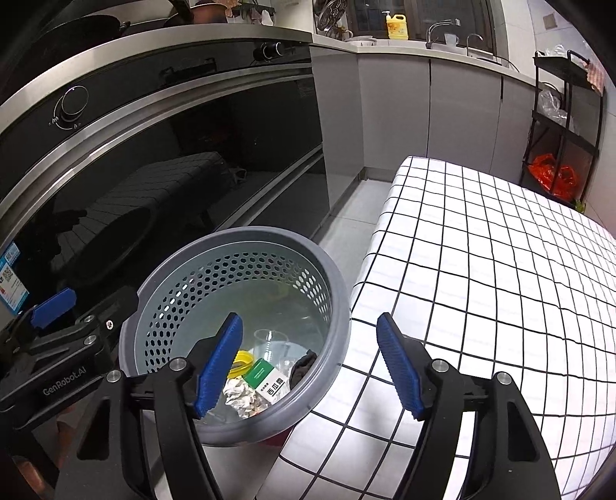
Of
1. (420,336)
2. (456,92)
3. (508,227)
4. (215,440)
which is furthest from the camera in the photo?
(456,92)

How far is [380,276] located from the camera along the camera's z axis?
25.2cm

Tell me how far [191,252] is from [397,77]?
1159mm

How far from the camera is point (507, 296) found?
0.201m

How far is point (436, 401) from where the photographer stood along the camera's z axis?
5.5 centimetres

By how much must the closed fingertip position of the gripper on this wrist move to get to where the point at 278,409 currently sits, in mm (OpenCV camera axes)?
(-23, 68, 16)

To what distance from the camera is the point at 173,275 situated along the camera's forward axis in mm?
297

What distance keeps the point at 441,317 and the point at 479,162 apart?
1.145 m

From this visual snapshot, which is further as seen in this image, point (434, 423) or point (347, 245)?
point (347, 245)

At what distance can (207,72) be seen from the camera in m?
0.297

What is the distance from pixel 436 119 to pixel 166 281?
4.038 feet

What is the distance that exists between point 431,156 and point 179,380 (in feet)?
4.294

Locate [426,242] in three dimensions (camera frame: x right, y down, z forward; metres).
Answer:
(0.153, -0.027, 0.282)

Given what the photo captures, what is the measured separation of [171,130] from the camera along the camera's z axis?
292 millimetres

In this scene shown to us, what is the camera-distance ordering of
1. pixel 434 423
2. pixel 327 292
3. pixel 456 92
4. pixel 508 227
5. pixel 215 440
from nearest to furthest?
pixel 434 423 → pixel 215 440 → pixel 327 292 → pixel 508 227 → pixel 456 92

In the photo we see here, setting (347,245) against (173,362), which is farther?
(347,245)

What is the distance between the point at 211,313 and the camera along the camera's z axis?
361 mm

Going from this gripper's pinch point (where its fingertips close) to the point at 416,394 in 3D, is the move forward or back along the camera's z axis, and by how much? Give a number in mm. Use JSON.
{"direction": "back", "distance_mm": 68}

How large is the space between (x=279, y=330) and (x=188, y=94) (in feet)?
1.520

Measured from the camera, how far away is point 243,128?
0.430 meters

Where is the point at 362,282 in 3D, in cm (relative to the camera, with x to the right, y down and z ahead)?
(5.8, 2.2, 25.1)

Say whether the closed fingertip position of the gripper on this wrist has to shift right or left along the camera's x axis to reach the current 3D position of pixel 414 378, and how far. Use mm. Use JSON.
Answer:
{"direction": "right", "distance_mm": 34}

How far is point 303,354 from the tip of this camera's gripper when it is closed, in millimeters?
309

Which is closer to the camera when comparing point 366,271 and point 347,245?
point 366,271

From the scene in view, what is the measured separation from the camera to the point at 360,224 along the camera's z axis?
102.8cm

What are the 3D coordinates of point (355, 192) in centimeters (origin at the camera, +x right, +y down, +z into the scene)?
(25.0, -37.9, 122.1)

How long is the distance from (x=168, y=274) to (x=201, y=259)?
5.4cm
